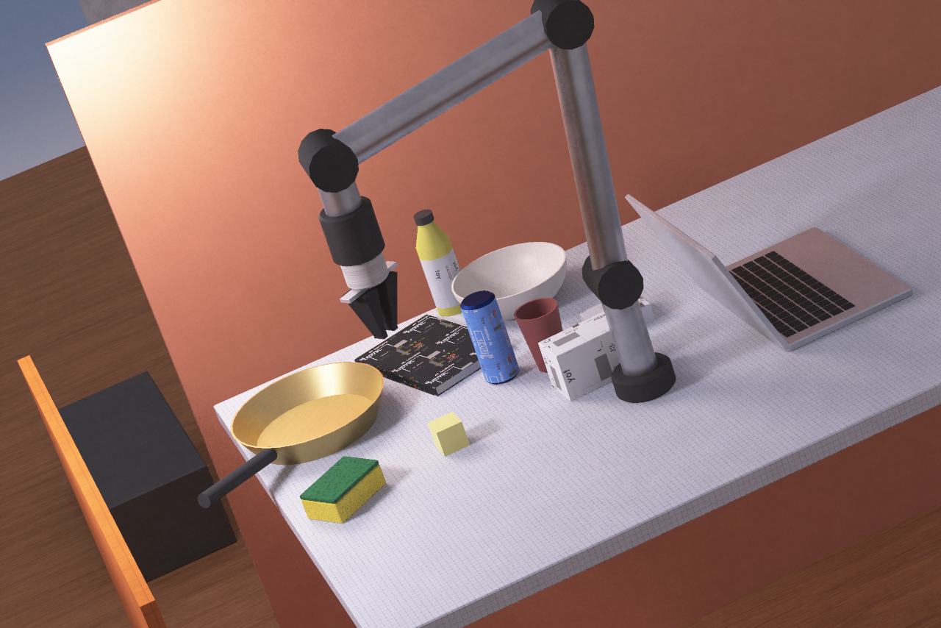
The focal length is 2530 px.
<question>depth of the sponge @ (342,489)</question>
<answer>about 3.49 metres</answer>
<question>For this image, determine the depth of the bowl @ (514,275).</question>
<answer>about 3.99 metres</answer>
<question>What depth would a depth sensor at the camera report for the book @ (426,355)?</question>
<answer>about 3.85 metres</answer>
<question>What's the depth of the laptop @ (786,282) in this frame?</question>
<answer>about 3.71 metres</answer>
